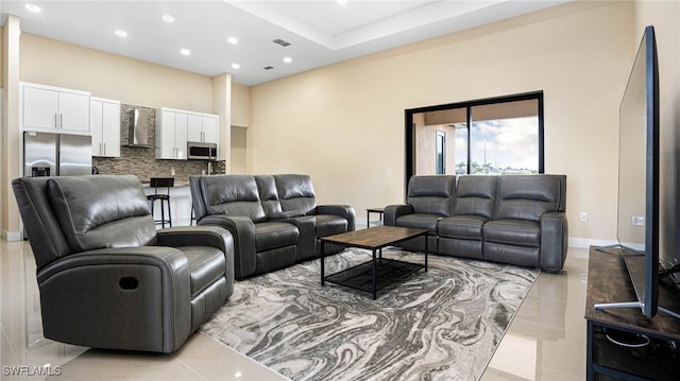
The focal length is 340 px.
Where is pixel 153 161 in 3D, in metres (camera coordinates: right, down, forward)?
(-3.95, -0.61, 7.25)

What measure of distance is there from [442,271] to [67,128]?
6248 mm

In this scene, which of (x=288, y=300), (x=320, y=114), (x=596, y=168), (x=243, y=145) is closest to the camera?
(x=288, y=300)

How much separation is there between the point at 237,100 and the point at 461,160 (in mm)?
5907

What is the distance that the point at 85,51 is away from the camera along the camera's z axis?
6.35 metres

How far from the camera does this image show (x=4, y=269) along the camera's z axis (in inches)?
142

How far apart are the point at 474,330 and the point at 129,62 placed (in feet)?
25.5

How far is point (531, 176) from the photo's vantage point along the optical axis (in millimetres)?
4266

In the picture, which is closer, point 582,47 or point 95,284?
point 95,284

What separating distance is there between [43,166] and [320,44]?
16.1 feet

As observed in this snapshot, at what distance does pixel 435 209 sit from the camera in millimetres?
4762

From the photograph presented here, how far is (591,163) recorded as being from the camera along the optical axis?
15.1 ft

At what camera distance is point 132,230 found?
2.30 m

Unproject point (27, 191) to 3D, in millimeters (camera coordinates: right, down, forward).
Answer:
(-1639, 6, 1794)

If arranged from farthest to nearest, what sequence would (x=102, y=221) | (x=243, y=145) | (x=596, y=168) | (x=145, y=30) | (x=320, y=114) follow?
1. (x=243, y=145)
2. (x=320, y=114)
3. (x=145, y=30)
4. (x=596, y=168)
5. (x=102, y=221)

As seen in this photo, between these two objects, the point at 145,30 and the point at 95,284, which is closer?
the point at 95,284

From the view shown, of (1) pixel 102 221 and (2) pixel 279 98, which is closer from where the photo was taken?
(1) pixel 102 221

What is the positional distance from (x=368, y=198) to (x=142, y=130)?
4.72 metres

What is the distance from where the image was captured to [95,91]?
6.43 m

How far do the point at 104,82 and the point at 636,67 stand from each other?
785cm

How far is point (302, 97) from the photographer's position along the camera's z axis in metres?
7.95

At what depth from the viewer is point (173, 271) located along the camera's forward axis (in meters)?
1.80

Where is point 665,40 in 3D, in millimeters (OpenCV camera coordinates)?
(2085, -959, 2193)
